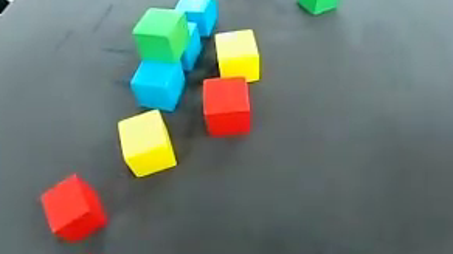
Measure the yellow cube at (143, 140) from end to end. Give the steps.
True size ≈ 3.9 cm
Edges: (136, 117), (154, 171)
Size in pixels = √((154 − 136)² + (171 − 117)²) = 57 px
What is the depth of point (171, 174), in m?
0.23
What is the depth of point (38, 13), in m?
0.34
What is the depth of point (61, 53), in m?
0.30
